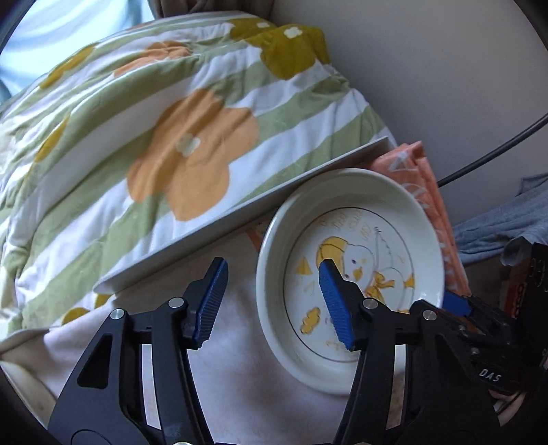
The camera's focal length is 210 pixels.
Tell me the distance from the camera to the yellow duck drawing located at x=363, y=262.

155 mm

Please verify whether the lens is less than 160 mm from the spot at x=232, y=143. Yes or no?

no

If I'm looking through this camera, how far away is the flowered green-striped quilt located at x=153, y=136?

344 mm

Now determine: the spot at x=264, y=230 or the spot at x=215, y=121, which is farther from the camera?

the spot at x=215, y=121

What is the distance between the spot at x=212, y=62 and the yellow duck drawing located at x=363, y=262, measured point to point?

483 mm

The spot at x=400, y=266 or the spot at x=333, y=273, which one's closer?

the spot at x=333, y=273

Compute the norm of the vector from the spot at x=333, y=273 to the flowered green-striped quilt located at x=153, y=136.

400 mm

Is the spot at x=241, y=382 nearer to the point the photo was taken from than the spot at x=212, y=62? Yes or no?

yes

